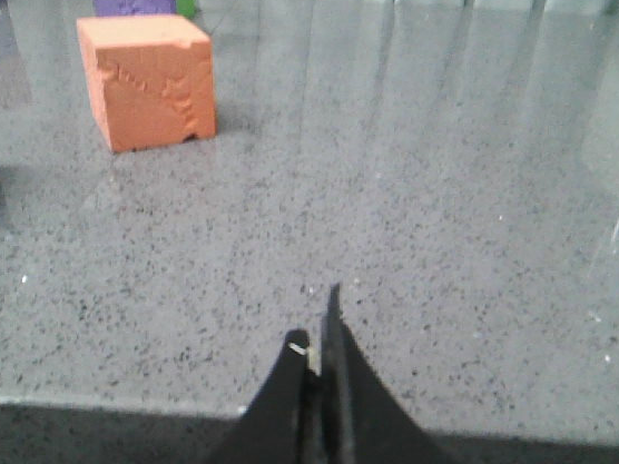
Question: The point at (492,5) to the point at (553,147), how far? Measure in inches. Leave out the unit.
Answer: 16.6

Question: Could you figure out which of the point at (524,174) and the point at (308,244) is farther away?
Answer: point at (524,174)

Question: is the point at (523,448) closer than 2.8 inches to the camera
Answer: nope

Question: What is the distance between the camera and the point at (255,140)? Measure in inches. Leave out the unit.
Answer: 13.4

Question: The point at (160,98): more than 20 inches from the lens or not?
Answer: nope

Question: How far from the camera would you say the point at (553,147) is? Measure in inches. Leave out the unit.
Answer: 13.9

